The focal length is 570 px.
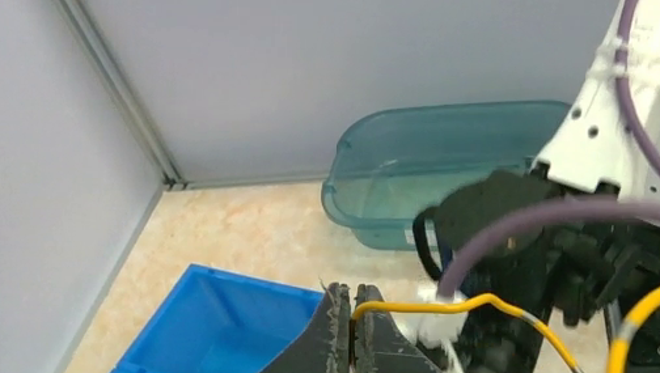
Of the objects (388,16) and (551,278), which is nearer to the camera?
(551,278)

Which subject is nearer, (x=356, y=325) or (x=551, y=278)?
(x=356, y=325)

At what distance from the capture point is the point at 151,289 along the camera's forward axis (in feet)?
2.816

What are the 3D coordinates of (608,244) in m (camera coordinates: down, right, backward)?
(0.035, 0.167, -0.329)

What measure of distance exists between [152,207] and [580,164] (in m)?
0.831

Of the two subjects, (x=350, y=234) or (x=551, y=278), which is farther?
(x=350, y=234)

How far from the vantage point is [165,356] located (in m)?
0.665

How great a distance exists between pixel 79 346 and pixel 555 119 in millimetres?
765

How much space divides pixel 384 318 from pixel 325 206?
65.8 cm

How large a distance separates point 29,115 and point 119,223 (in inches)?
9.27

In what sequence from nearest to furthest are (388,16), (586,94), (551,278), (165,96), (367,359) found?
(367,359) < (551,278) < (586,94) < (388,16) < (165,96)

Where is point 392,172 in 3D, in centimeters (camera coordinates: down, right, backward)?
(-2.2, 10.0, -90.6)

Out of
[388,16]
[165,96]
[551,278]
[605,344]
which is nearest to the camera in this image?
[551,278]

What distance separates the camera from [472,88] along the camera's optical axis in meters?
0.846

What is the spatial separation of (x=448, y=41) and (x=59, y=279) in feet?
2.173

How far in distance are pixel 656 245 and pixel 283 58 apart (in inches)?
22.92

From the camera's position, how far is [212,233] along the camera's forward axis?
0.918 meters

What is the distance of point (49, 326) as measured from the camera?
0.815m

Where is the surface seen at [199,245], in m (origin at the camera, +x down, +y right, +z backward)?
(0.095, -0.207, -0.907)

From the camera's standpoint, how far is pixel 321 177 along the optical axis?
38.09 inches

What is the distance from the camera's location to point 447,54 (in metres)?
0.818

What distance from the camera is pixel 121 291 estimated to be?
2.862 feet

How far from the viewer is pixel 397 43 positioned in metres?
0.825
